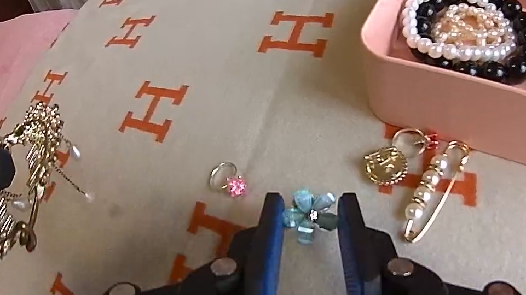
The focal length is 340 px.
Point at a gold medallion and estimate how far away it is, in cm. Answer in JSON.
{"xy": [386, 167], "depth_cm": 14.9}
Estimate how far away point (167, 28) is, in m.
0.265
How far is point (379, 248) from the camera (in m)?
0.090
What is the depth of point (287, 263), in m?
0.135
